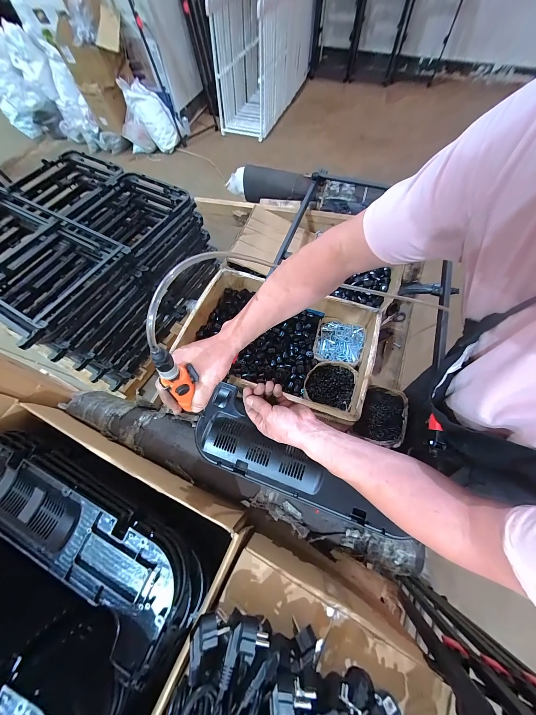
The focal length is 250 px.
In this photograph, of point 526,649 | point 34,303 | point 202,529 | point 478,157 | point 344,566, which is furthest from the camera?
point 34,303

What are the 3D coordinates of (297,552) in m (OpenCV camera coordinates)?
(0.073, 0.475, 0.619)

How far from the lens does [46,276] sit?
138.5 centimetres

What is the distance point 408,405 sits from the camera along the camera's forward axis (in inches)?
27.76

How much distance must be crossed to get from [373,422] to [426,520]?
1.346 feet

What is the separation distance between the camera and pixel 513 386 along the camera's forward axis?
0.261 m

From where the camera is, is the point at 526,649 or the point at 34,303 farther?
the point at 34,303

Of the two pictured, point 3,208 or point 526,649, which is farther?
point 3,208

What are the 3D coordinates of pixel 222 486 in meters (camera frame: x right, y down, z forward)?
(-0.096, 0.273, 0.538)

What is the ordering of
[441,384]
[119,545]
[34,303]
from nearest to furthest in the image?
[441,384] → [119,545] → [34,303]

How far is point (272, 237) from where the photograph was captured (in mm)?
940

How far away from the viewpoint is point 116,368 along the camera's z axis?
1.386 meters

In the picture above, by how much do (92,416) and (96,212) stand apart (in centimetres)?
208.7

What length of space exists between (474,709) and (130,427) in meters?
0.705

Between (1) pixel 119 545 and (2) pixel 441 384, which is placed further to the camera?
(1) pixel 119 545

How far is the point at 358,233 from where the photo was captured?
0.362 metres

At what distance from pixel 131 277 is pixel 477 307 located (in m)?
1.403

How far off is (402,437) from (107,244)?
1.453 m

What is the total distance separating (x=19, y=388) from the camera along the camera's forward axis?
54.9 centimetres

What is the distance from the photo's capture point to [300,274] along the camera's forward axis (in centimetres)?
39.7

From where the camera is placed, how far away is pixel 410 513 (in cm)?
35.0

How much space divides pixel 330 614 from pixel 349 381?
0.496 metres

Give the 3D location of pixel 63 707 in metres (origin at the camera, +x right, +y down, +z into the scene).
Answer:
(-0.243, 0.417, 0.302)
